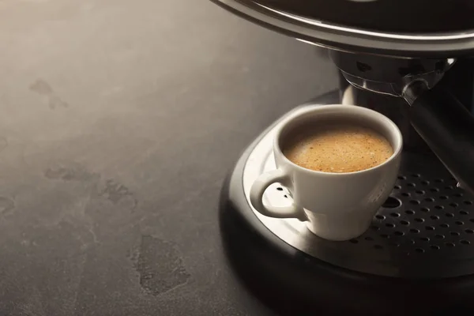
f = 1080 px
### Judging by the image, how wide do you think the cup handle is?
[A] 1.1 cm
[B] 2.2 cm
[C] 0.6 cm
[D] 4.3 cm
B

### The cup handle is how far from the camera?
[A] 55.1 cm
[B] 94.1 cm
A

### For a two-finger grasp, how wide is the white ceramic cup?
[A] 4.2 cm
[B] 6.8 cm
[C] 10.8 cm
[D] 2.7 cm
B

